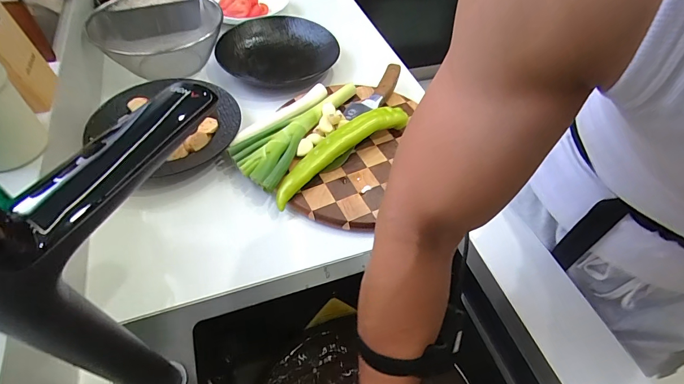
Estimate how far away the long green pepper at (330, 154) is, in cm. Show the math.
Opposite edges: (275, 198), (403, 110)
Actual size ≈ 24.2 cm
Apparent size = √((403 - 275)² + (198 - 110)²) = 155 px
Focal length ≈ 360 px
Distance from the camera = focal length × actual size / apparent size = 360 × 24.2 / 155 = 56.2 cm
